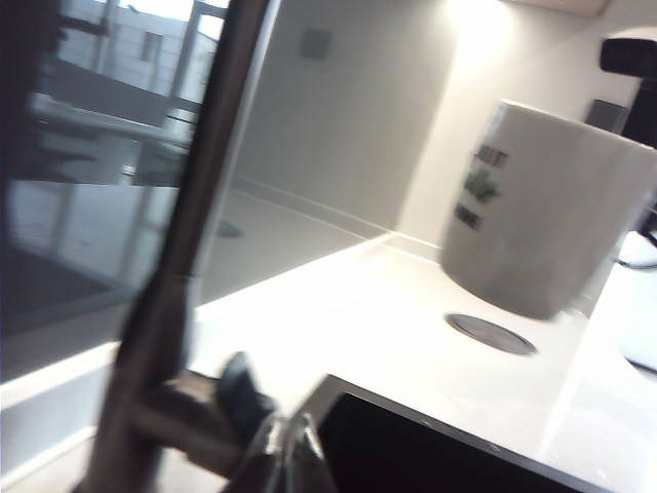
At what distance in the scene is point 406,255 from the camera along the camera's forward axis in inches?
58.86

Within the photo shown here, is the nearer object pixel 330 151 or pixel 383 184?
pixel 330 151

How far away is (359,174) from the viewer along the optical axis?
2.971 feet

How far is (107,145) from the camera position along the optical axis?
11.43 inches

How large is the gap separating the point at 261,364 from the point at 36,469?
244 millimetres

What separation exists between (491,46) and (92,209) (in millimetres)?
1328

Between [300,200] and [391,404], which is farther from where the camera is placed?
[300,200]

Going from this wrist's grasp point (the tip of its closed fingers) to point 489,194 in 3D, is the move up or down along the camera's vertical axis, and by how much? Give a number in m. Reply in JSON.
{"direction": "up", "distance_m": 0.064}

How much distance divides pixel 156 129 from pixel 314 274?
1.507ft

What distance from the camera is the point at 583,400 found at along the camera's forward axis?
2.245 feet

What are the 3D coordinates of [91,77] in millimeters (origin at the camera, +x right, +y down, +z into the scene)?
(-137, -95, 261)

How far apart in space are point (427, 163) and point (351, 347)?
0.95m

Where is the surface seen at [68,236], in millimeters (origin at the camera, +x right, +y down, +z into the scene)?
(-163, -7, 284)

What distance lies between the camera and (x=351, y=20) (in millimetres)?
635

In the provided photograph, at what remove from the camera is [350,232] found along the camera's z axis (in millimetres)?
993

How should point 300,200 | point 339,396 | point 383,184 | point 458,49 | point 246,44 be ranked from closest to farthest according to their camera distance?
point 246,44, point 339,396, point 300,200, point 383,184, point 458,49

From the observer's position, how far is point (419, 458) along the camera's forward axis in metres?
0.44

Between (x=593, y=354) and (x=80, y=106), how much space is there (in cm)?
102.7

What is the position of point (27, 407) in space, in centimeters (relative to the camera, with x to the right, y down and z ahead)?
(-17.4, 9.0, 26.3)

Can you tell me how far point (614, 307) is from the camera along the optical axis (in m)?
1.48

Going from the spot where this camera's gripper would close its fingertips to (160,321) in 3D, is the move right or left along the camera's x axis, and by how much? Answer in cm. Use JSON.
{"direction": "left", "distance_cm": 8.1}

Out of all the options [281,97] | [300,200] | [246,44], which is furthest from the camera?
[300,200]

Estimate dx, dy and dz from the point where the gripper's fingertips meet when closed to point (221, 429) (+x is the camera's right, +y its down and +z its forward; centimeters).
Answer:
(-4.7, 5.1, 13.3)

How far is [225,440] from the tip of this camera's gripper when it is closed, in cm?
14.9

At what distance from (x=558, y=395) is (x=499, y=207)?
0.55 meters

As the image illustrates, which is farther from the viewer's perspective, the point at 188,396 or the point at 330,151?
the point at 330,151

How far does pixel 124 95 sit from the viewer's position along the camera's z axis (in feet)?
0.95
